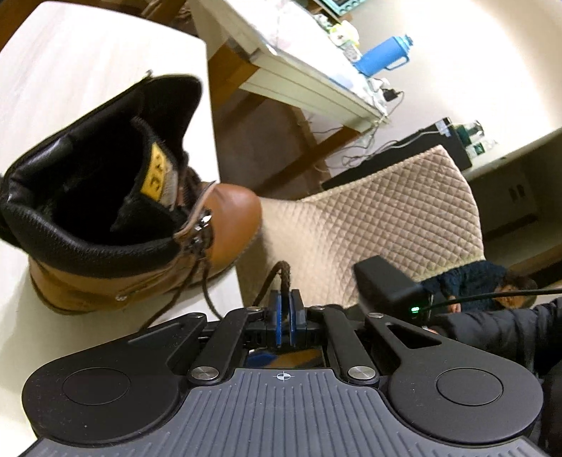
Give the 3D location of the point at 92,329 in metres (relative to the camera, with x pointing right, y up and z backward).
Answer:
(-0.178, -0.094, -0.191)

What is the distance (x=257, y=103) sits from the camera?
1.75m

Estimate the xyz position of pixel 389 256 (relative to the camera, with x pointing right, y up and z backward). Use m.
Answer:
(0.371, -0.097, -0.862)

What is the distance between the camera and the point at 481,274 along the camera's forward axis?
45.53 inches

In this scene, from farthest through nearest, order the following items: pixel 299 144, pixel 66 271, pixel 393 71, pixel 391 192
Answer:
pixel 299 144 → pixel 393 71 → pixel 391 192 → pixel 66 271

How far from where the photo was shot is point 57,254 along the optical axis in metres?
0.09

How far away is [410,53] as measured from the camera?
4.190 feet

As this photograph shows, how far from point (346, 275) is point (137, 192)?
2.882ft

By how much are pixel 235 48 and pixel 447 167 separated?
73.7 cm

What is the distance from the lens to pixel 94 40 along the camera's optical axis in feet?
0.88

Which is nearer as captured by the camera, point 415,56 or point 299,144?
point 415,56

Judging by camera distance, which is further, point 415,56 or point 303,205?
point 415,56

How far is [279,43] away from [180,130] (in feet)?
1.76

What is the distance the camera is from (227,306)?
0.32 m

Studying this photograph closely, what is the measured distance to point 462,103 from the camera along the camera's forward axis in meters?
1.13

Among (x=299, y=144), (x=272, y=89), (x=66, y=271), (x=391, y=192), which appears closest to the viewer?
(x=66, y=271)

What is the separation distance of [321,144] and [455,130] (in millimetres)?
739

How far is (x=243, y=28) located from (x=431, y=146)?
109.6cm

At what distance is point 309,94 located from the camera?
74.9 cm

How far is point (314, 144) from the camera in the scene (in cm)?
178.0

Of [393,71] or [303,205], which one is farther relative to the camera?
[393,71]

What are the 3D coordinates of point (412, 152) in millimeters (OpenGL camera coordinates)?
(679, 395, -1227)

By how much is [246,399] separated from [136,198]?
0.10 m
